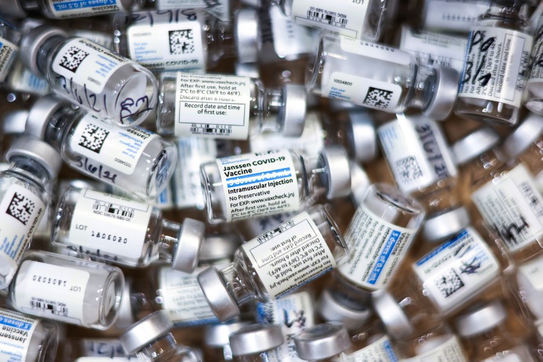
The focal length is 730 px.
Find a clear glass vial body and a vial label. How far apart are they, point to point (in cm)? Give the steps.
Clear glass vial body: pixel (67, 289), depth: about 16.6 cm
Vial label: pixel (289, 256), depth: about 16.9 cm
Offset across the image: about 5.1 cm
Depth offset = 16.9 - 16.6 = 0.3 cm
Distance = sqrt(offset across the image^2 + depth offset^2) = sqrt(5.1^2 + 0.3^2) = 5.1 cm
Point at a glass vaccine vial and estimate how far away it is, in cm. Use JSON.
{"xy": [122, 231], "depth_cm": 16.8}
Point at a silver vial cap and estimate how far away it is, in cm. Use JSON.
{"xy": [218, 294], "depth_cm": 17.1}
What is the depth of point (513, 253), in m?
0.18
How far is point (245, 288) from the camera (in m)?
0.18
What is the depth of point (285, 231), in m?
0.17
